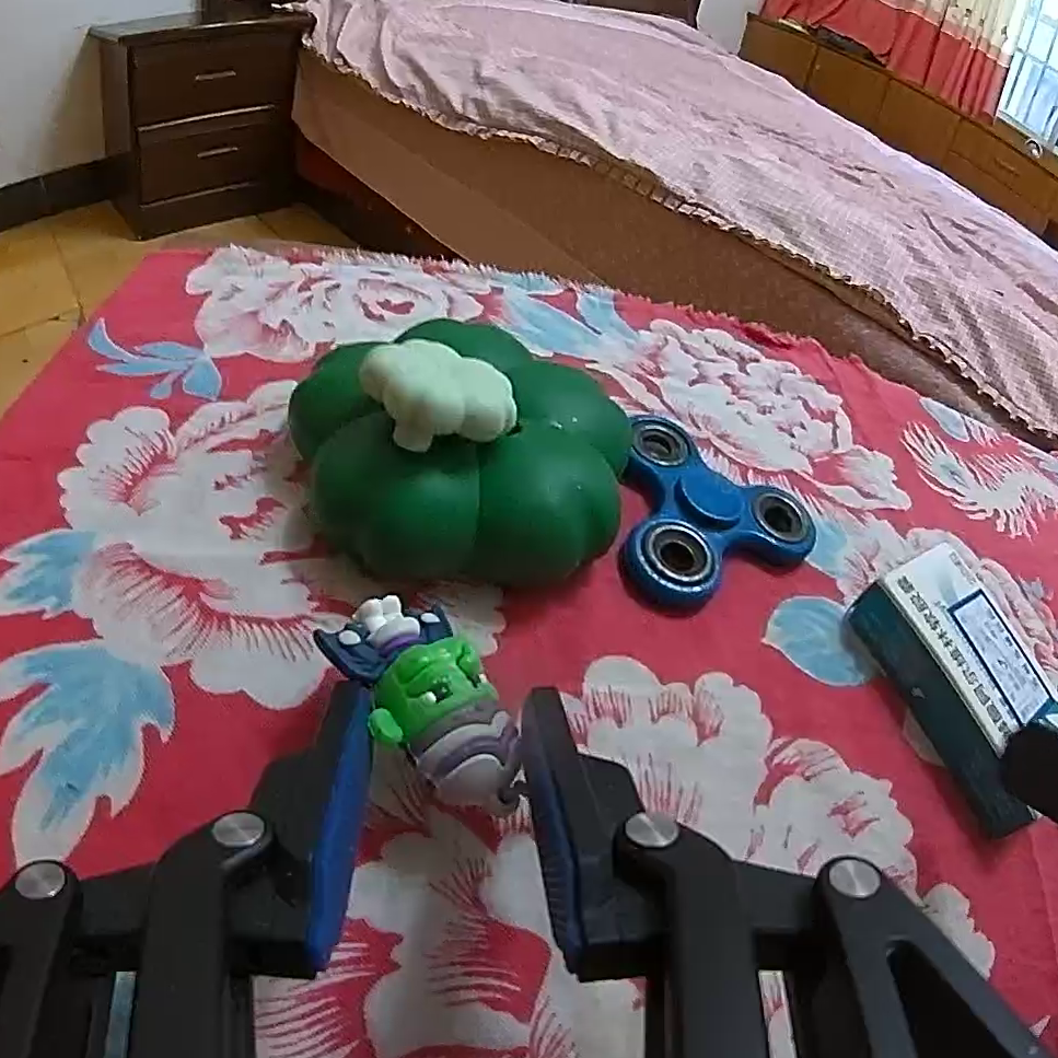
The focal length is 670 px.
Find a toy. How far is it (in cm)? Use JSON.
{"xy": [434, 704], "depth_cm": 11.6}
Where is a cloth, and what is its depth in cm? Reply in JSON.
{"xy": [81, 669], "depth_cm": 13.6}
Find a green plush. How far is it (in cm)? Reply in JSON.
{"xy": [513, 511], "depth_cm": 15.5}
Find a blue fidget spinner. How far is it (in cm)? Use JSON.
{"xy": [701, 521], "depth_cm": 18.6}
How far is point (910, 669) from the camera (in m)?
0.159
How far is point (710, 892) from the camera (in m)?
0.061
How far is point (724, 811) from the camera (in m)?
0.136
